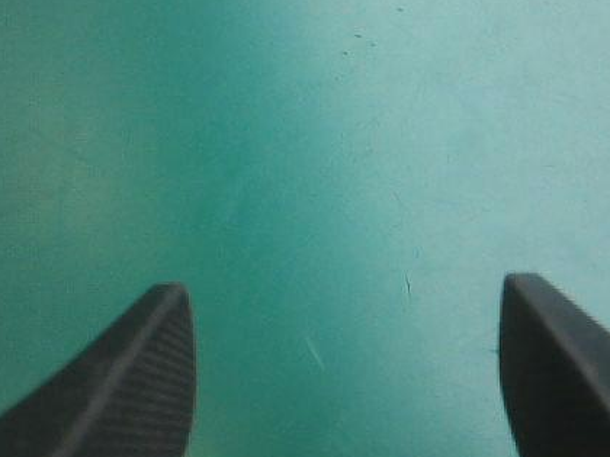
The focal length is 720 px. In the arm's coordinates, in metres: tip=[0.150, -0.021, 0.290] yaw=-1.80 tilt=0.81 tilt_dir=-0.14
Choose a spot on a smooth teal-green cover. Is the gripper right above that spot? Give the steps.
Smooth teal-green cover: at (328, 79)
Going straight down, the gripper lands at: (392, 425)
Gap right in the picture ≈ -0.025 m
Gap up in the picture ≈ 0.181 m
Picture right, in the arm's axes = (cos(yaw), sin(yaw)) = (cos(-1.80), sin(-1.80)) = (-0.227, -0.974)
Picture up, in the arm's axes = (-sin(yaw), cos(yaw)) = (0.974, -0.227)
Move = gap right × picture right + gap up × picture up = -0.025 × (-0.227, -0.974) + 0.181 × (0.974, -0.227) = (0.182, -0.017) m
New position = tip + move = (0.150, -0.021) + (0.182, -0.017) = (0.332, -0.038) m
Distance to move = √(0.182² + (-0.017)²) = 0.183 m
Lined up (within 0.02 m)? 0.183 ≥ 0.02, so no
